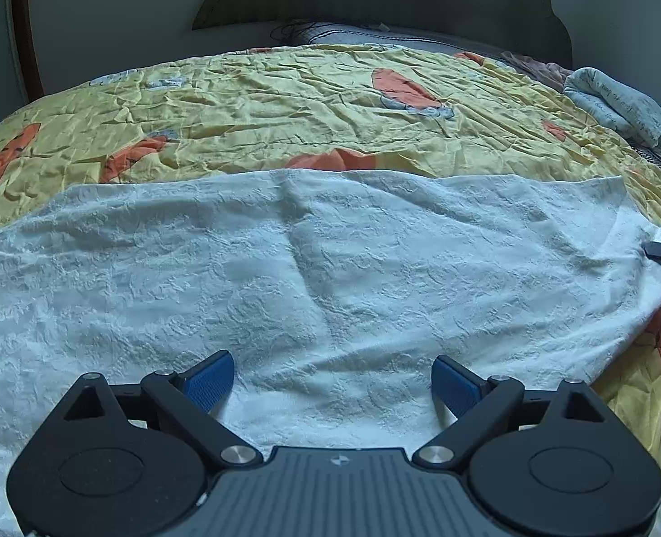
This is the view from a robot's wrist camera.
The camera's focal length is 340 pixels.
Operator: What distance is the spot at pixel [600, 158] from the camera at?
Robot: 0.39 m
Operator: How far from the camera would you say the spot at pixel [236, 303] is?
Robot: 0.16 m
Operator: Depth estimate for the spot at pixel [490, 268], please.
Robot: 0.19 m
